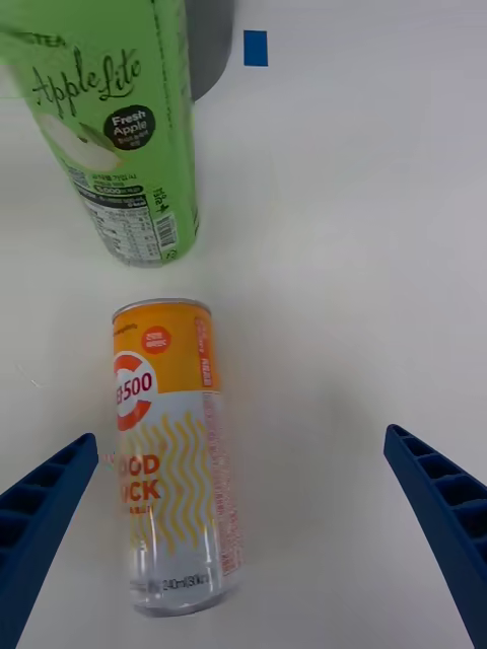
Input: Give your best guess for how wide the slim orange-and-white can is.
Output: Roughly 4.9 cm.
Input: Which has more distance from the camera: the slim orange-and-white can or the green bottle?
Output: the slim orange-and-white can
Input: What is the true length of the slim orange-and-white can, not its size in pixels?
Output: Somewhere around 13.2 cm.
